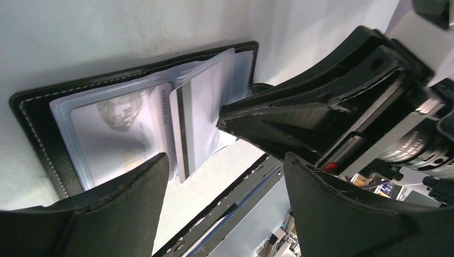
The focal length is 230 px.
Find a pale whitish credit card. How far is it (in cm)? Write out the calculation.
Position in the image: (122, 124)
Opposite edges: (81, 148), (169, 120)
Apparent span = sqrt((169 - 81)**2 + (148 - 120)**2) = 92 px
True span ~ 5.1 cm
Distance = focal length * true span / apparent span = 230 * 5.1 / 92 = 12.8 cm
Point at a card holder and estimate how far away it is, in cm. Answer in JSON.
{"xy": [29, 101], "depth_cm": 9.4}
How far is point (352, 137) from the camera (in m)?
0.150
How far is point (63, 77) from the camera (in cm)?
10.2
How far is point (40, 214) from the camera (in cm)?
4.7
